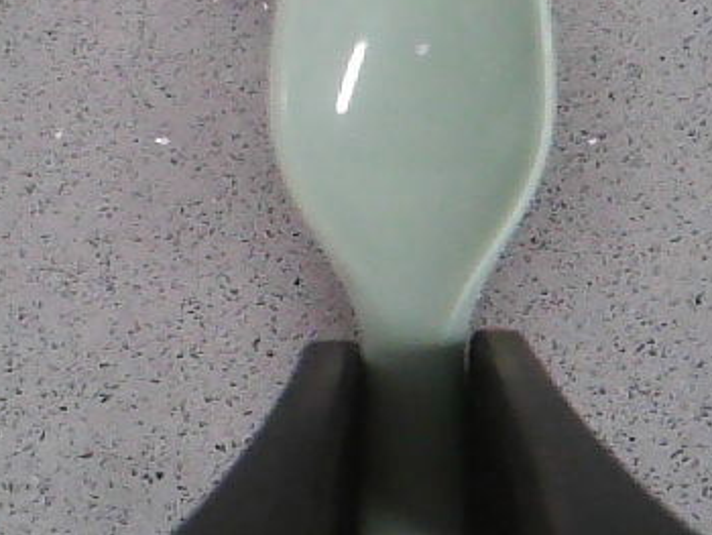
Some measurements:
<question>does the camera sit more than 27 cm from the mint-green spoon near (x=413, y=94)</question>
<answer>no</answer>
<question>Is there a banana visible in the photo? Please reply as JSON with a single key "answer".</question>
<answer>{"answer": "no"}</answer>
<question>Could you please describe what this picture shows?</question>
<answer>A glossy pale green spoon is held between two dark gripper fingers above a speckled grey surface.</answer>
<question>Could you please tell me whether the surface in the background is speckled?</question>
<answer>Yes, it is speckled.</answer>
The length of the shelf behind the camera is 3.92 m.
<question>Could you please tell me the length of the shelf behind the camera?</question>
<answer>3.92 m</answer>
